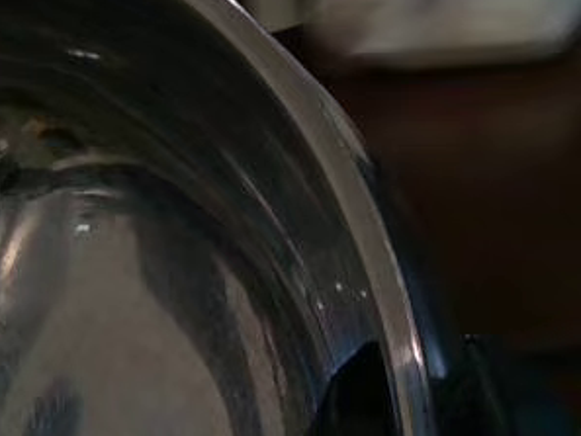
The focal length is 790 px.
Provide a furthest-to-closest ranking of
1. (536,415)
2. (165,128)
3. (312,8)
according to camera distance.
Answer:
1. (312,8)
2. (165,128)
3. (536,415)

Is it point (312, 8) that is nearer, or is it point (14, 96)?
point (14, 96)

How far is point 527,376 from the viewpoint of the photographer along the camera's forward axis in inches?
3.17

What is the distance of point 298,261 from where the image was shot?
0.386 feet

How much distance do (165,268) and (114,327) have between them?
0.048ft

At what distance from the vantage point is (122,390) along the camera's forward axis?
0.453 ft

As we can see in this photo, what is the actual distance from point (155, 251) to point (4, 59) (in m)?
0.04

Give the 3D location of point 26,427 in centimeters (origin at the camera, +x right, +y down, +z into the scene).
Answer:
(-4.8, 3.9, 14.7)

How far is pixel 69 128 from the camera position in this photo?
147 mm

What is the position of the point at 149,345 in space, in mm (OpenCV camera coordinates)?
(-24, 22, 138)

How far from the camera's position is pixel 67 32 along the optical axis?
0.425 ft

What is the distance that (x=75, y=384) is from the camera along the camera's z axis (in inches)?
5.65

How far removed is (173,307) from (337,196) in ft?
0.20

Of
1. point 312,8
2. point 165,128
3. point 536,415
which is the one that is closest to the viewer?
point 536,415

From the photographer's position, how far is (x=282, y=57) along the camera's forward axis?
0.10 m

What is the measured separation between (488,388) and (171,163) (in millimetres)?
75

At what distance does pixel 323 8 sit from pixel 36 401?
550 mm

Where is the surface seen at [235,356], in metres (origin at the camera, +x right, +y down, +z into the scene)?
(-0.009, 0.023, 0.129)

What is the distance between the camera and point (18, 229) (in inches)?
6.14

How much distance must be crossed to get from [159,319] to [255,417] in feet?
0.09

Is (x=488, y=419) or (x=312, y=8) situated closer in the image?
(x=488, y=419)

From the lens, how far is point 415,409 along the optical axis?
0.255ft
